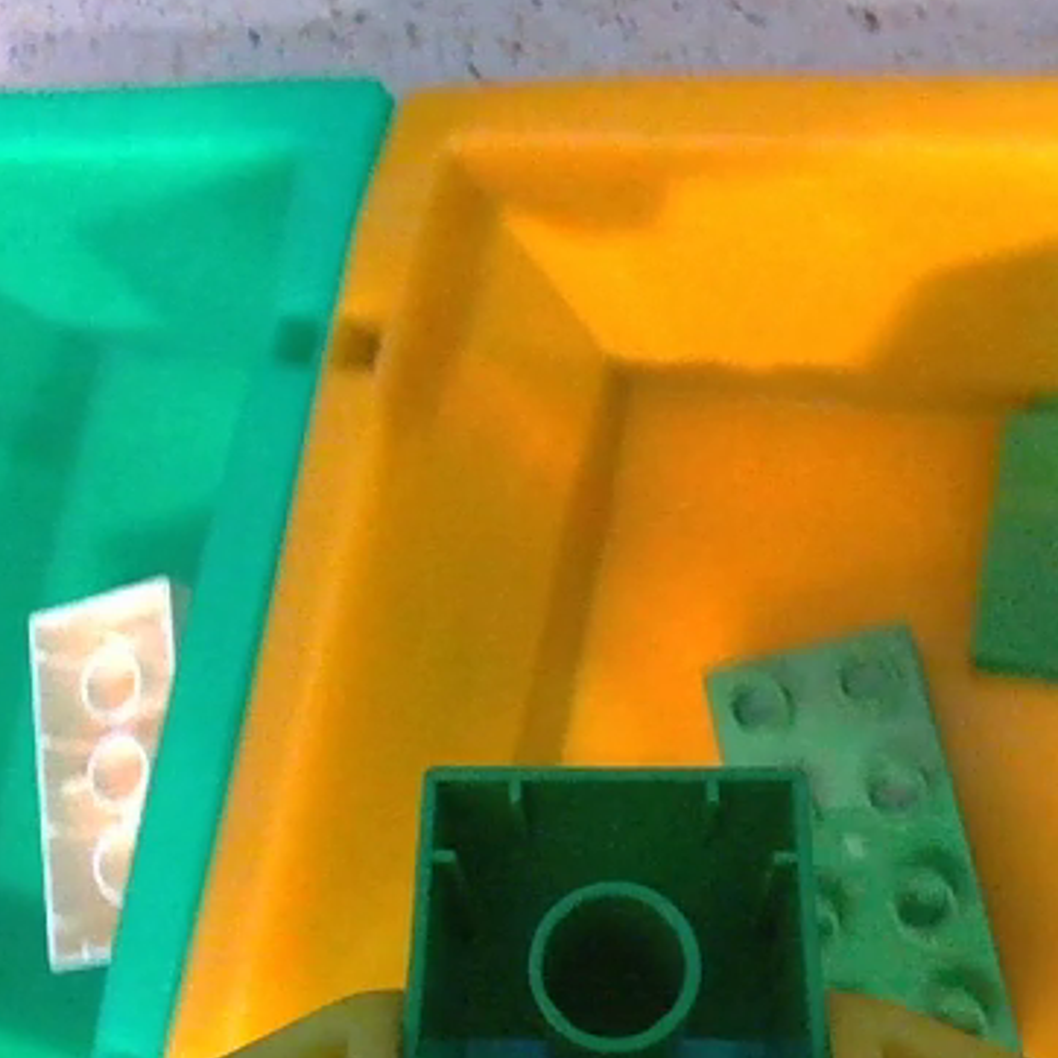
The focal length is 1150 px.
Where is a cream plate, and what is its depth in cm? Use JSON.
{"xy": [100, 778], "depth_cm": 20.2}
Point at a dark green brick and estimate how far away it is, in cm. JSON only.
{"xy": [609, 960], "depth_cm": 9.1}
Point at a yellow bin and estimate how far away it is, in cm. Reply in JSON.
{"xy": [895, 252], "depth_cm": 14.0}
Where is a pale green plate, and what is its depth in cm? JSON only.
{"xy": [881, 811], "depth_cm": 16.2}
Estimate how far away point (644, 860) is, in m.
0.094
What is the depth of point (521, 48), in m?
0.229
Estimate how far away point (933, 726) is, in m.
0.162
